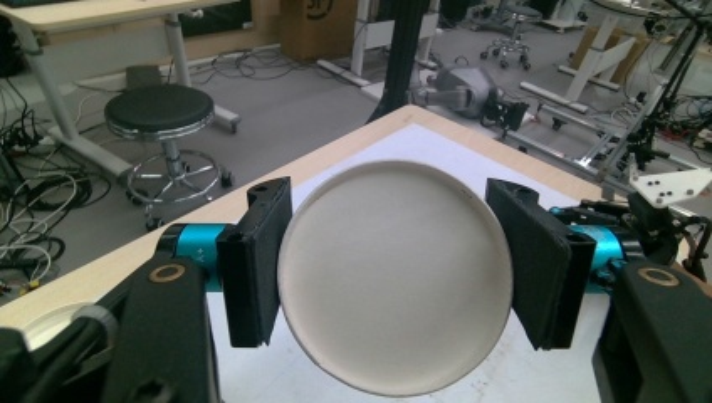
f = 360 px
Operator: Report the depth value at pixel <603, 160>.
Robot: 188 centimeters.
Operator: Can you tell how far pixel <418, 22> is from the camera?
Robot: 137 centimeters.
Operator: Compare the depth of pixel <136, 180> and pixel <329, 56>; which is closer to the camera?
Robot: Pixel <136, 180>.
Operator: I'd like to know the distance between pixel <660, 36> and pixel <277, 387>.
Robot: 162 centimeters.
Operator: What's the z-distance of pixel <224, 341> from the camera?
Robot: 37 centimeters.
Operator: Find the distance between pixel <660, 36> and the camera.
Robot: 124 centimeters.
